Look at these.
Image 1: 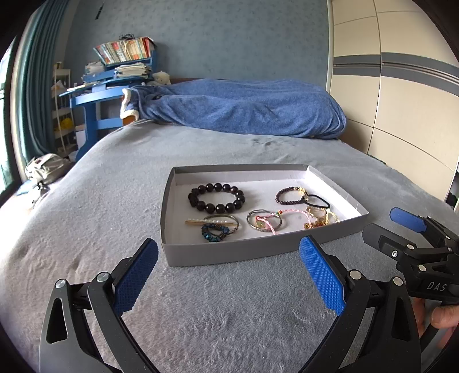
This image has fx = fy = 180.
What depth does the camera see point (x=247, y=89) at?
105.0 centimetres

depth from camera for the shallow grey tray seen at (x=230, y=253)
16.8 centimetres

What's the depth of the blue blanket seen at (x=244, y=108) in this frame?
91.4 centimetres

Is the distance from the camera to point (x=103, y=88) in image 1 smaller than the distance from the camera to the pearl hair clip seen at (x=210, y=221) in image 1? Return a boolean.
False

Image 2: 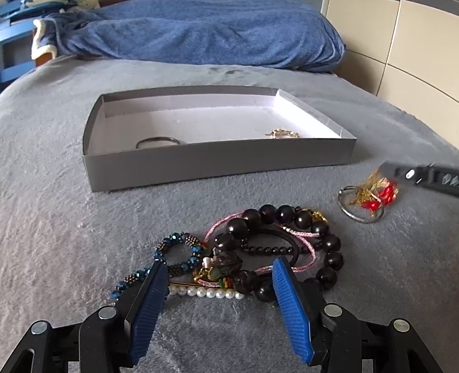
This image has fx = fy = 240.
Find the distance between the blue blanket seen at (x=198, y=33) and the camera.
85.3 centimetres

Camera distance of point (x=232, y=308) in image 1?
13.3 centimetres

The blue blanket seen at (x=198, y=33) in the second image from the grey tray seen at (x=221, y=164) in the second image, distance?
88.8 centimetres

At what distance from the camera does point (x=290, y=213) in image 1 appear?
26.6 centimetres

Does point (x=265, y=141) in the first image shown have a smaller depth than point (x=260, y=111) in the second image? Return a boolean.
False

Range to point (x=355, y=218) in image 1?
20.1 centimetres

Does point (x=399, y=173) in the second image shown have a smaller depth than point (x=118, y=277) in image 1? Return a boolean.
False

